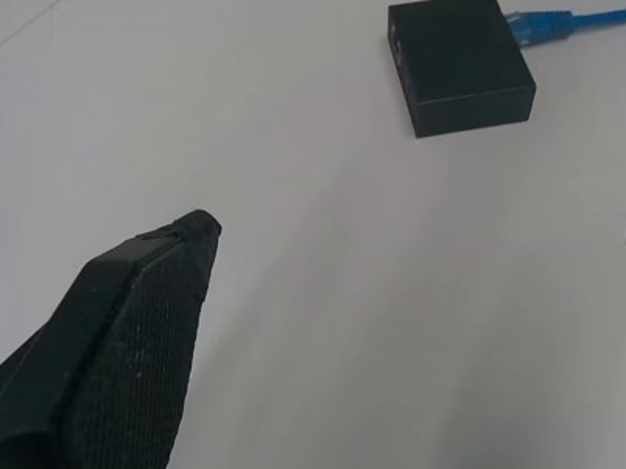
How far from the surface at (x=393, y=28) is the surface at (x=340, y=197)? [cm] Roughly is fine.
My estimate is 7 cm.
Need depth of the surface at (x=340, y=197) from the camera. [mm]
It's 214 mm away.
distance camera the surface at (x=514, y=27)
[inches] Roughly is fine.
It's about 9 in away.
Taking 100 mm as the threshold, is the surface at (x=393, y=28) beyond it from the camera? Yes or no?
yes
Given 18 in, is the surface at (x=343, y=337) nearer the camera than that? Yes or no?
yes
